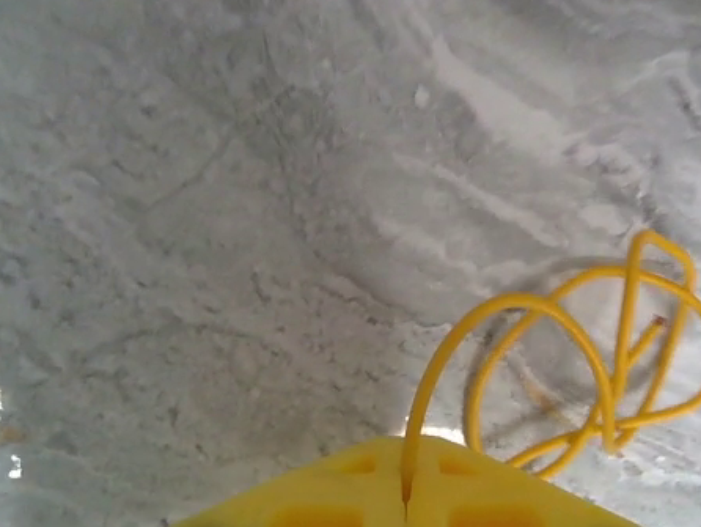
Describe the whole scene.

A glossy grey surface with pale, marble-like streaks fills most of the view. On the right, a thin yellow cord is looped over itself several times. A yellow part, probably the gripper, pokes in at the bottom, and a few bright reflections shine on the surface.

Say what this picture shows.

A loosely tangled yellow cord lies on a grey marbled surface, with a yellow gripper part visible at the bottom edge.

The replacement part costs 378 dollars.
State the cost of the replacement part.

The replacement part costs 378 dollars.

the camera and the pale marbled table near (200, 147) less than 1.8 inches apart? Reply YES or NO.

NO

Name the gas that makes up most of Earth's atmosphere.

Nitrogen makes up most of Earth's atmosphere.

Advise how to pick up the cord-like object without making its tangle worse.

Grasp one loose loop gently and lift slowly so the crossings don't pull tight.

